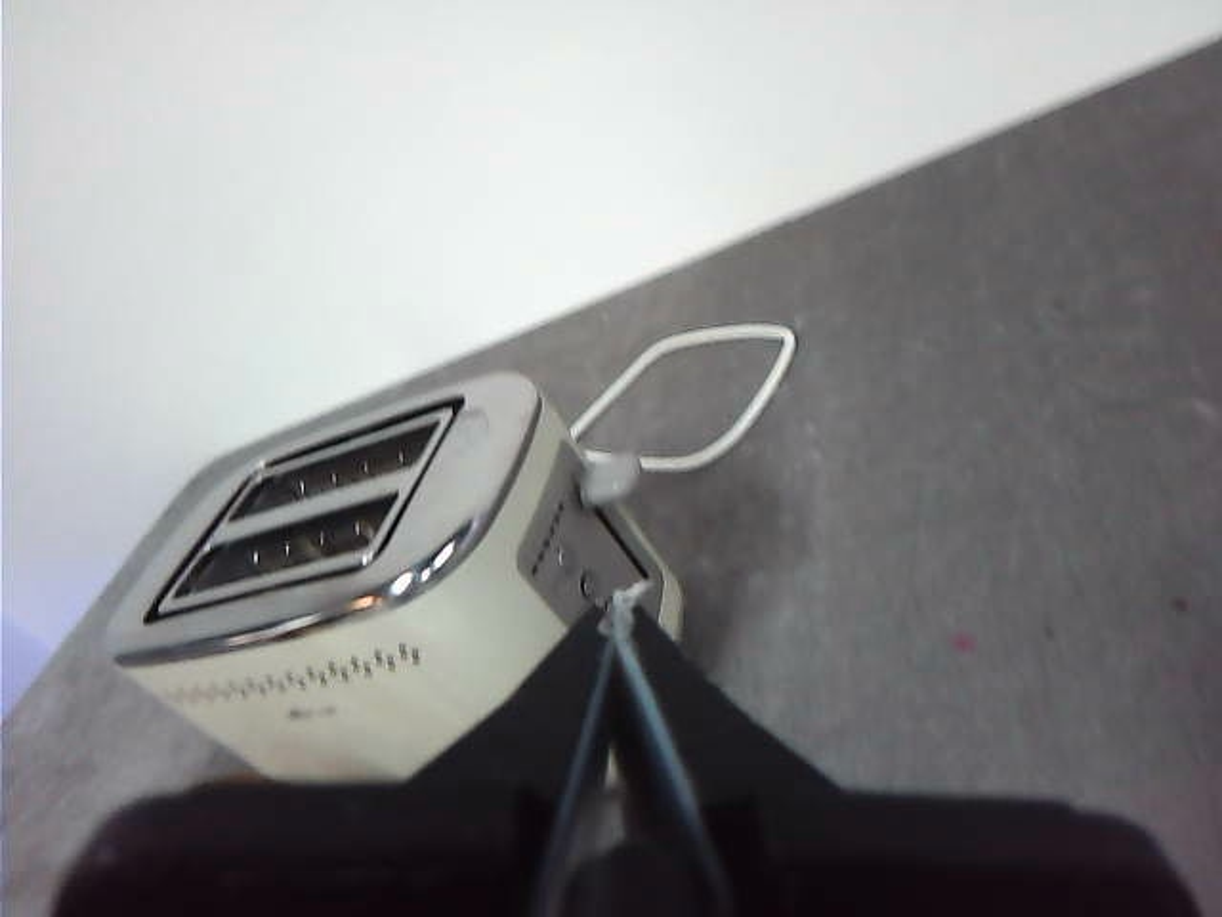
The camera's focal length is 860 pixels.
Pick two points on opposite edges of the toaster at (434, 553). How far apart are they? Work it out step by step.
True span ≈ 24.0 cm
Edge pixels: (159, 697), (583, 476)
Span in the image = √((583 − 159)² + (697 − 476)²) = 478 px
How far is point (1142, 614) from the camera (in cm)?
37.2
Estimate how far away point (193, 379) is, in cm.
102.8
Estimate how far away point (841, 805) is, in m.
0.058
